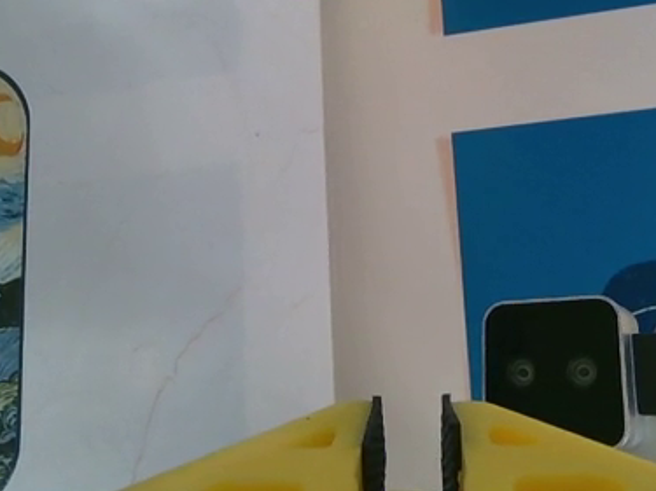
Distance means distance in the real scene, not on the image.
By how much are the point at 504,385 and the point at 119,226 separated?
0.854 ft

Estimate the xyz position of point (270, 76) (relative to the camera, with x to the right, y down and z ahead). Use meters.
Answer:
(-0.050, -0.149, 0.599)

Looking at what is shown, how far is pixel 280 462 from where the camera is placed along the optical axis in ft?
0.249

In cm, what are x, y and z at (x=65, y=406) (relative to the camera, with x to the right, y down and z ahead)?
(-12.4, 7.6, 35.0)

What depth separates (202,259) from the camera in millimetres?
477

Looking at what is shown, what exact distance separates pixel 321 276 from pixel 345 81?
0.229 meters

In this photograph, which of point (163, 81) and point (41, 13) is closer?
point (41, 13)

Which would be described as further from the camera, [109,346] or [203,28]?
[203,28]

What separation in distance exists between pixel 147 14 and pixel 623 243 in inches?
18.95

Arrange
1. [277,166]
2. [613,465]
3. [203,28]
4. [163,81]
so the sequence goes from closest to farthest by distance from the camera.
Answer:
[613,465]
[163,81]
[203,28]
[277,166]

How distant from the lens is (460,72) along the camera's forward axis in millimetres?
723

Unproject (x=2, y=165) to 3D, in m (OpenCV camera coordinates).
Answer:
(-0.100, -0.025, 0.221)

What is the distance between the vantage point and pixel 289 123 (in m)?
0.634

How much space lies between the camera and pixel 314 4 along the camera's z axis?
0.718m

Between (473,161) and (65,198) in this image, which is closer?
(65,198)

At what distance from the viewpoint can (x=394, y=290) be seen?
0.721 m

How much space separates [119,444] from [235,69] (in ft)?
0.949

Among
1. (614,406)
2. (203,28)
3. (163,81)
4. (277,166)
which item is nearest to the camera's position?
(614,406)

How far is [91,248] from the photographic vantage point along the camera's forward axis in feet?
1.223

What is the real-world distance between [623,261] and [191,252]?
1.383ft

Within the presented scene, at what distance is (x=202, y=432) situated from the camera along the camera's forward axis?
0.461 m

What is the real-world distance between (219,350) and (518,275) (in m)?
0.332

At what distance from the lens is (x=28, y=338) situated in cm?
33.1
